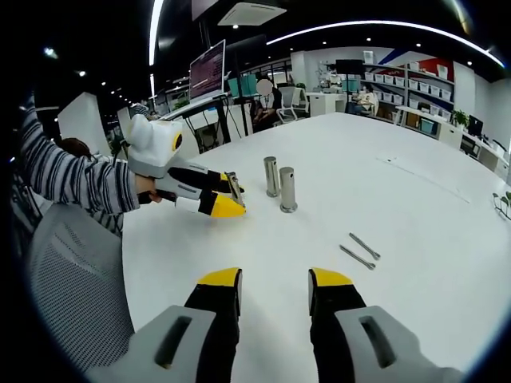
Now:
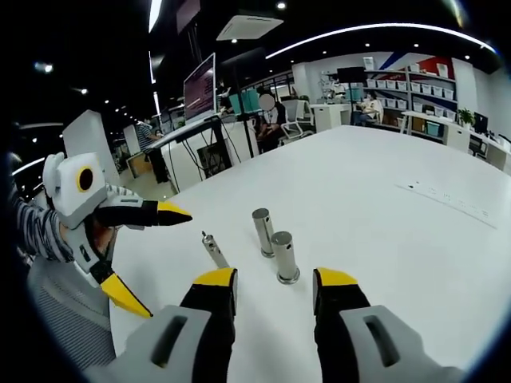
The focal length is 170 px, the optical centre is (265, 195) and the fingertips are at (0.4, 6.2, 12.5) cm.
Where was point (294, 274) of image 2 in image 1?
[293, 205]
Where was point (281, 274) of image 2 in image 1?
[284, 204]
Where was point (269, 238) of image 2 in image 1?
[274, 180]
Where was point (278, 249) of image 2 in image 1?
[282, 181]
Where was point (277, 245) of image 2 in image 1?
[283, 174]
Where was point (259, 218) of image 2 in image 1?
[268, 161]
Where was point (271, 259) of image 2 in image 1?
[275, 197]
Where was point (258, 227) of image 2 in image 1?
[267, 171]
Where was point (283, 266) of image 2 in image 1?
[286, 194]
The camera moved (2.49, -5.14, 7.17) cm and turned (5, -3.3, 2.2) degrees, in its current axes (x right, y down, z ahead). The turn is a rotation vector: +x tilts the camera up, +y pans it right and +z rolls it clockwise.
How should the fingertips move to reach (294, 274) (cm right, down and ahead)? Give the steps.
Same point in image 1: (293, 205)
Lens distortion: too large to triangulate
Estimated depth ≈ 16.6 cm
Right of the camera ≈ 3.1 cm
Down from the camera ≈ 8.5 cm
Offset = (right, down, depth) − fingertips = (3.1, 8.5, 16.6) − (0.4, 6.2, 12.5) = (2.7, 2.3, 4.1) cm
Would the fingertips close on that exact spot? no
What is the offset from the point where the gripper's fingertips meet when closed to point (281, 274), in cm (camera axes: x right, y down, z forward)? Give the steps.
Same point in image 1: (284, 204)
Lens distortion: too large to triangulate
Estimated depth ≈ 16.5 cm
Right of the camera ≈ 1.7 cm
Down from the camera ≈ 8.4 cm
Offset = (right, down, depth) − fingertips = (1.7, 8.4, 16.5) − (0.4, 6.2, 12.5) = (1.3, 2.2, 4.0) cm
Would the fingertips close on that exact spot? no
